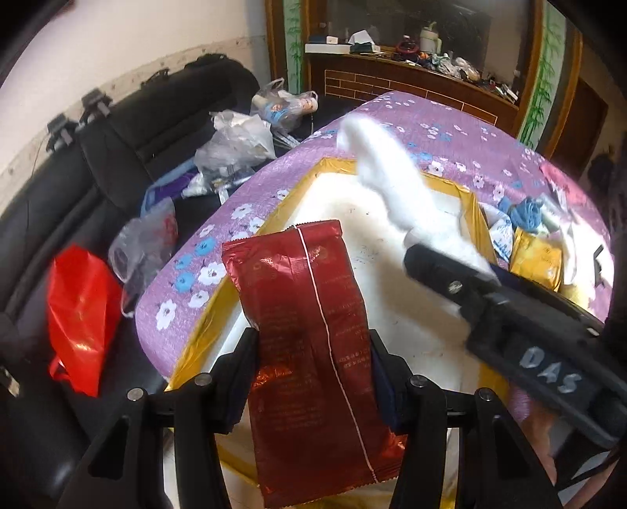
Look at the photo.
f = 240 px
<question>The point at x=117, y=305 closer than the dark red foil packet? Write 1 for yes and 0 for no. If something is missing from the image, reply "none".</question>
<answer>0</answer>
